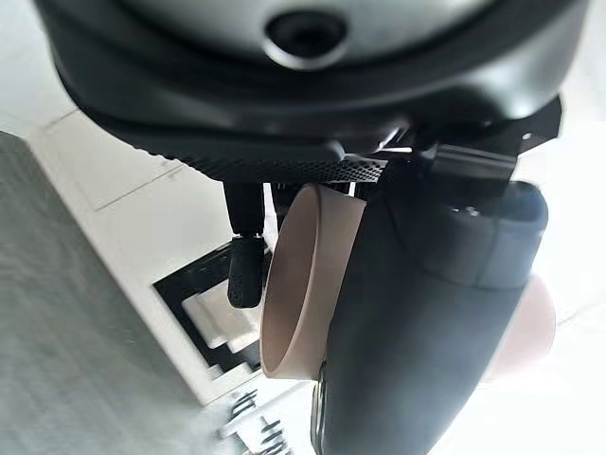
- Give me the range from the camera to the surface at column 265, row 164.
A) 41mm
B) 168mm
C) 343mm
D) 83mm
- D
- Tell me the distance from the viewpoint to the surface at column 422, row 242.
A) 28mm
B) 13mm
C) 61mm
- C
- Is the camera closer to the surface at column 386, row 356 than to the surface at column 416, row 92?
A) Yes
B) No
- B
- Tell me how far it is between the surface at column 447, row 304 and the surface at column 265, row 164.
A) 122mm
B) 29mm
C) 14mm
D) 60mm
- D
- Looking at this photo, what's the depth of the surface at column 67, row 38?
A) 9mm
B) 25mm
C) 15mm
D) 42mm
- D
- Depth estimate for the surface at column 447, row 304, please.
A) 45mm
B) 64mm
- B
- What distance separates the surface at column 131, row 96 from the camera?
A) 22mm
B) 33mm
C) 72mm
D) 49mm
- D
